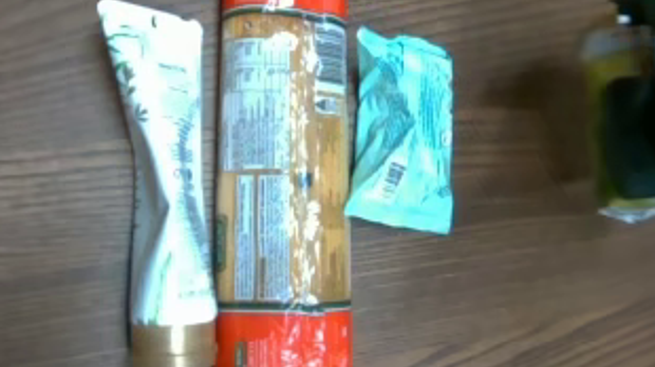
Which direction should a lid resting on the green packet @ (404, 127) be shifted in the image to cover the white tube instead, right or left?
Answer: Left
To slide the white tube away from the centre of the photo, which side of it should you push on, right or left?
Answer: Right
Measuring distance in pixels from the image's bottom edge, which of the green packet @ (404, 127) or the white tube is closer?
Answer: The green packet
